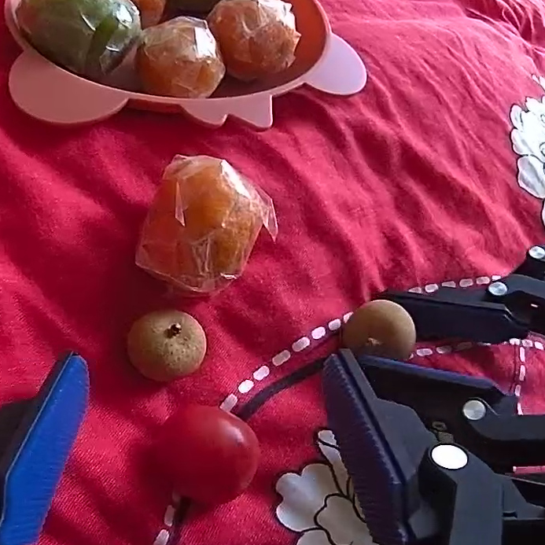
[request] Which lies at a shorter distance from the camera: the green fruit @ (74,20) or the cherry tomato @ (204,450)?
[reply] cherry tomato
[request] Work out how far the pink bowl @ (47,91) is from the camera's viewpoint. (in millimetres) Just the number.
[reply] 165
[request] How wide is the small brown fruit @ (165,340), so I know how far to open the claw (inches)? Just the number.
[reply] 0.9
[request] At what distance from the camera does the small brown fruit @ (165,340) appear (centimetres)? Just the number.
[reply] 13.9
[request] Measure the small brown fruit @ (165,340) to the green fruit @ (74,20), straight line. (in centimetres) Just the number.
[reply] 12.1
